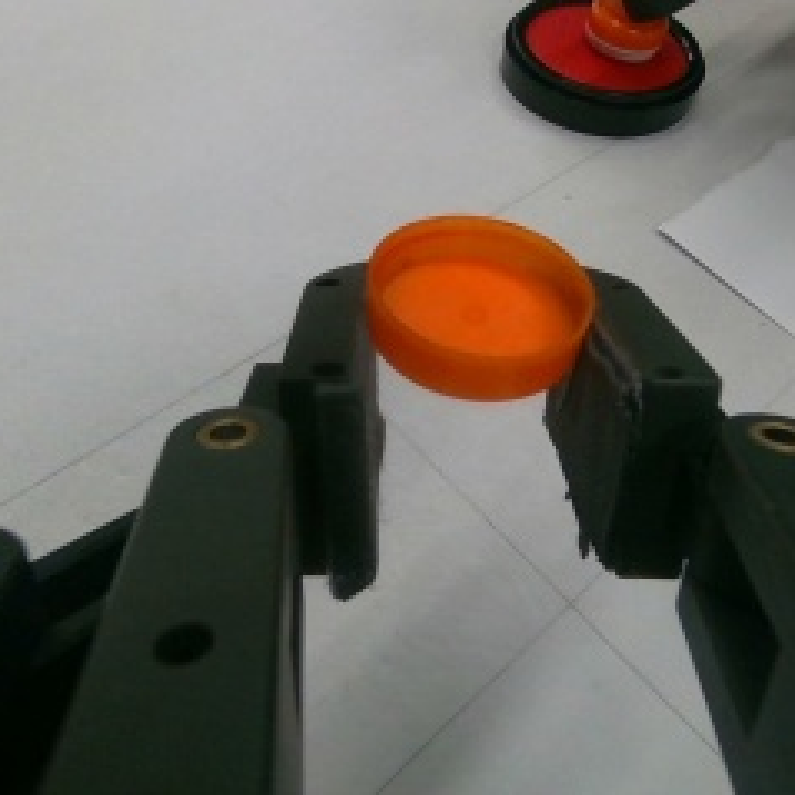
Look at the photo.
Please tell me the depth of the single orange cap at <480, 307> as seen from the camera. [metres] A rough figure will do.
0.10 m.

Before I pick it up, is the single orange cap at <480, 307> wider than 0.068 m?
Nope.

